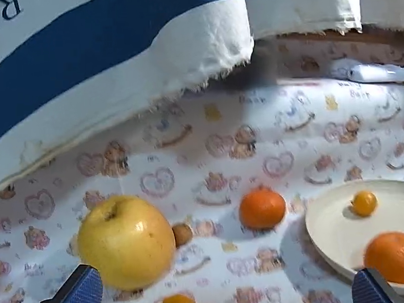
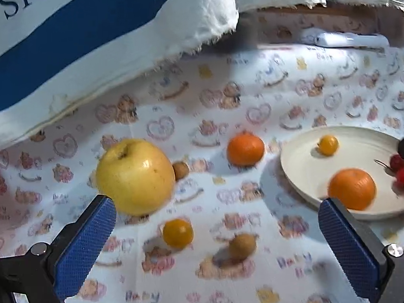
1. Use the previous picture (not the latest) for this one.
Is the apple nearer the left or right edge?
left
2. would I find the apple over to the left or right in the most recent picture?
left
